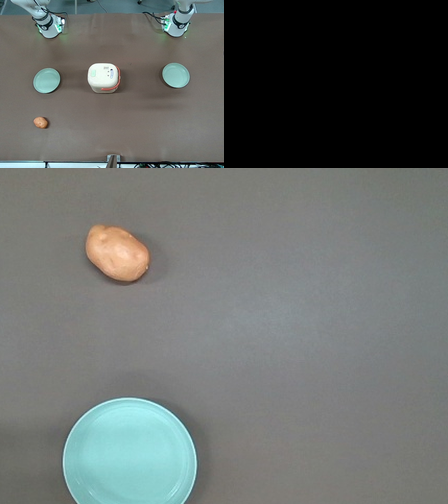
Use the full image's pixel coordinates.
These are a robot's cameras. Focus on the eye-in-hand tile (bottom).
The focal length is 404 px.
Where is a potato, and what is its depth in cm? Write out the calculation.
Position in the image: (117, 254)
Edges: (90, 230), (142, 275)
Size in pixels = sqrt((142 - 90)^2 + (275 - 230)^2) = 69 px
Real size: about 9.2 cm
Distance = focal length * real size / size in pixels = 404 * 9.2 / 69 = 53.9 cm
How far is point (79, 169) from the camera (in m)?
0.59
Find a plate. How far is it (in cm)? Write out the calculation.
Position in the image: (130, 463)
Edges: (62, 463), (196, 463)
Size in pixels = 196 - 62 = 134 px
Real size: about 19.9 cm
Distance = focal length * real size / size in pixels = 404 * 19.9 / 134 = 60.0 cm
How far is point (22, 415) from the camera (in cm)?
61.7
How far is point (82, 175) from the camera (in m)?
0.59
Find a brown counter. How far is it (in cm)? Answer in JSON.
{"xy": [355, 351], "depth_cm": 60.8}
